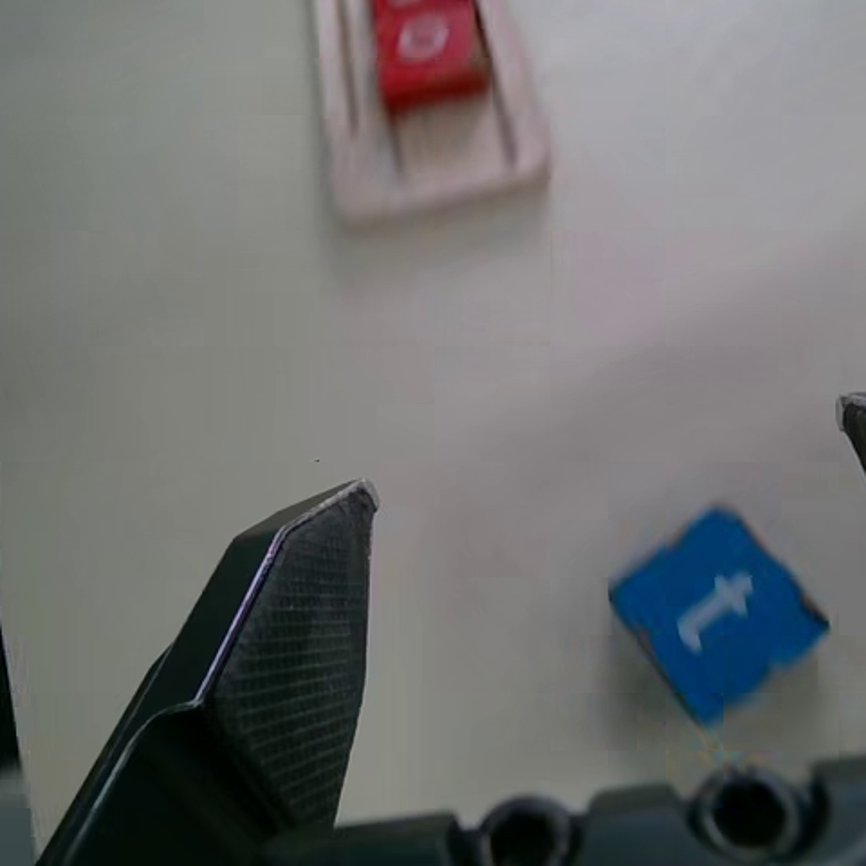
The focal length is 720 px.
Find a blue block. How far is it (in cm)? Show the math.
Pixel: (717, 612)
Opposite edges: (666, 547), (766, 677)
Apparent size = √((766 - 666)² + (677 - 547)²) = 164 px
True size ≈ 3.0 cm
Depth = focal length · true size / apparent size = 720 · 3.0 / 164 = 13.2 cm
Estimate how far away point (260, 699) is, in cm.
6.7
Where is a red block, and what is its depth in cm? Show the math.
Pixel: (432, 53)
Opposite edges: (378, 68), (481, 43)
Apparent size = √((481 - 378)² + (68 - 43)²) = 106 px
True size ≈ 3.1 cm
Depth = focal length · true size / apparent size = 720 · 3.1 / 106 = 21.1 cm
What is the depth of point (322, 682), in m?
0.079
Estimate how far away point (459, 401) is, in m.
0.174
